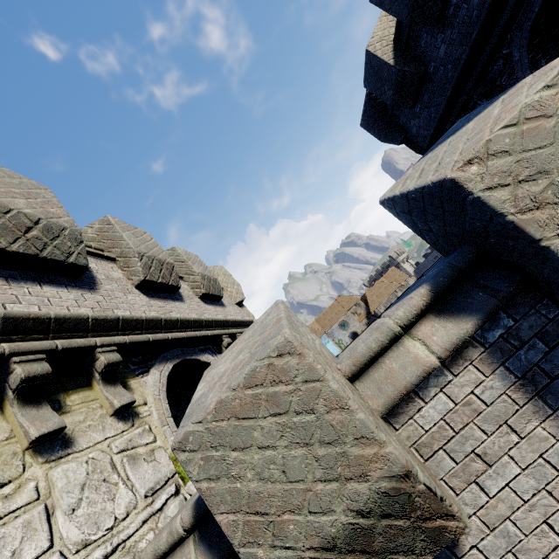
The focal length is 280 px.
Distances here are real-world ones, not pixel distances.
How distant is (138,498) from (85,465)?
0.70 metres

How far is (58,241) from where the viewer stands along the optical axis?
4.09m

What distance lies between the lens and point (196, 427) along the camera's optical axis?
221 cm

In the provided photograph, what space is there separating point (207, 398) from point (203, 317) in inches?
188

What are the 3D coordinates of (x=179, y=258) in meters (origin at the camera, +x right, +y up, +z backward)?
(-2.99, 0.61, -8.36)

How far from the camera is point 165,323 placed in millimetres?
5527

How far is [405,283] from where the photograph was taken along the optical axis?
50.5 metres

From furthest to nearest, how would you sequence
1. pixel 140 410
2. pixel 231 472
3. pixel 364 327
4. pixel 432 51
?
pixel 364 327
pixel 432 51
pixel 140 410
pixel 231 472

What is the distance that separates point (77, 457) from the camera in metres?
2.96

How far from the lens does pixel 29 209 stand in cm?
389

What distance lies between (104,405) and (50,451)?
84cm

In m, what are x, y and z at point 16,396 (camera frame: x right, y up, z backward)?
(-2.64, -1.18, -2.80)

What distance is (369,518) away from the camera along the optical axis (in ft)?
6.15

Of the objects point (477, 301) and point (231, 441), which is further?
point (477, 301)

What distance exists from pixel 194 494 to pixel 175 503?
232 mm

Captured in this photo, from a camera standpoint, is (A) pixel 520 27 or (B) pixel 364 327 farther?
(B) pixel 364 327

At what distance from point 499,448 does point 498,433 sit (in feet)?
0.35

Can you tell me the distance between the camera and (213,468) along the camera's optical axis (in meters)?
2.12

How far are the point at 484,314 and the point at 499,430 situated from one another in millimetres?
892

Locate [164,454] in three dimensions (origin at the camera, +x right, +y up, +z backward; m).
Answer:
(-1.56, -2.39, -3.81)

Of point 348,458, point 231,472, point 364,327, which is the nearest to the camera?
point 348,458

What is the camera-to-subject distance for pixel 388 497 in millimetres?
1859
